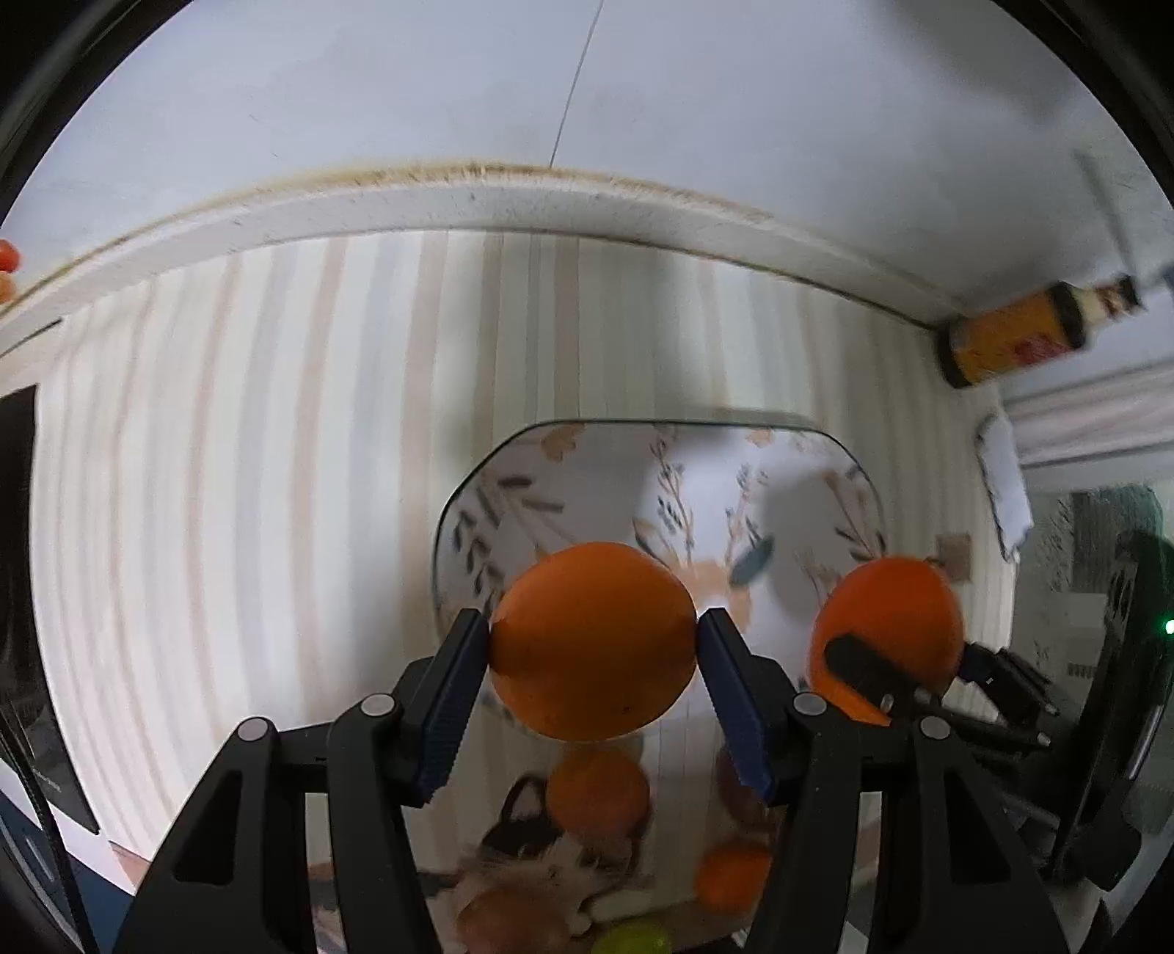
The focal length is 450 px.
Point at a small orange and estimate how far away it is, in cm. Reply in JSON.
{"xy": [596, 793], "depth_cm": 17.8}
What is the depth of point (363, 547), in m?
0.204
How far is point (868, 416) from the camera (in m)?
0.289
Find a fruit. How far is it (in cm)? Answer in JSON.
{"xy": [593, 630], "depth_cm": 9.9}
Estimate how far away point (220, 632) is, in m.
0.178
